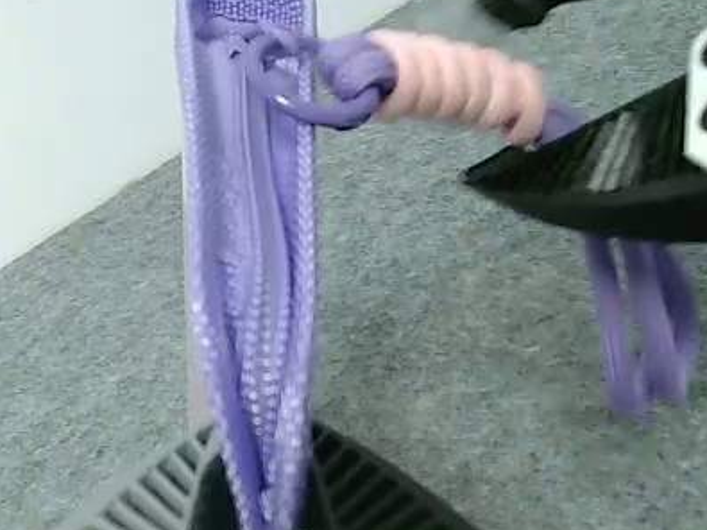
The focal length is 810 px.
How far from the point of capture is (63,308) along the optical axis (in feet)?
1.503

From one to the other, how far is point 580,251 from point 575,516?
0.145 metres

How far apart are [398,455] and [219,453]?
8.50 inches

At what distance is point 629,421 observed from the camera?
1.019ft

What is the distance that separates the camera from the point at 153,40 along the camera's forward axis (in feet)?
1.761

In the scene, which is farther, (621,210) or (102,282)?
(102,282)

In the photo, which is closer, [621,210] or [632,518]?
[621,210]

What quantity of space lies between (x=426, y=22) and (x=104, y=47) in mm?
251

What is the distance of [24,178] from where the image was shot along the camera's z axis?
50.4 centimetres

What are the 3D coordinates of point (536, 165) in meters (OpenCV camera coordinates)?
(0.035, -0.019, 0.159)

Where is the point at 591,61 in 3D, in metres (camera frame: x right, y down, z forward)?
(0.150, -0.128, 0.526)

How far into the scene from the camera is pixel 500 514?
0.960 ft

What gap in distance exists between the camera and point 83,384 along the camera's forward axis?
40.4cm

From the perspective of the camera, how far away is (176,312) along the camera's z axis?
16.99 inches

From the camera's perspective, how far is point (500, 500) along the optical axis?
0.975 feet

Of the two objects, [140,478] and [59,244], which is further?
[59,244]

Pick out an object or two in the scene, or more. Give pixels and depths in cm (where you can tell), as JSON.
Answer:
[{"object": "pouch", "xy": [251, 224], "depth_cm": 12.1}, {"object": "purple cord", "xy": [645, 316]}]

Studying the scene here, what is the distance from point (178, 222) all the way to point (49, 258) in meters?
0.087
